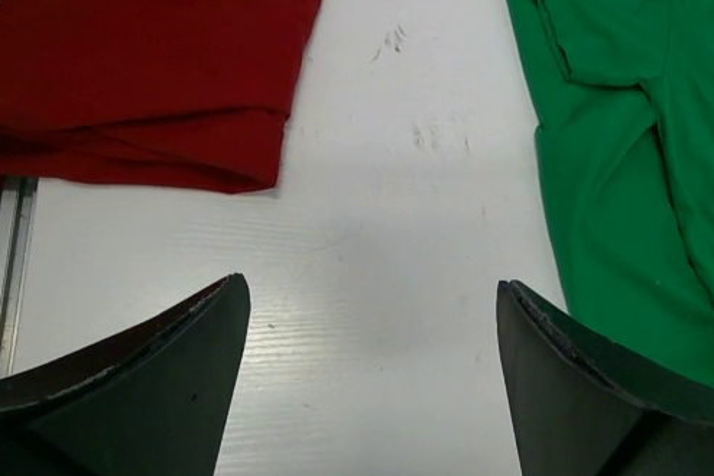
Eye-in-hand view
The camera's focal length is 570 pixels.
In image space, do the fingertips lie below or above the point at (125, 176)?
Below.
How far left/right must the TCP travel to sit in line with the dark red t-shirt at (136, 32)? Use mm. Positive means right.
-169
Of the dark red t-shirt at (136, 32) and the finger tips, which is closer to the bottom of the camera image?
The finger tips.
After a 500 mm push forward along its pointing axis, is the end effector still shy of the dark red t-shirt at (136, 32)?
No.
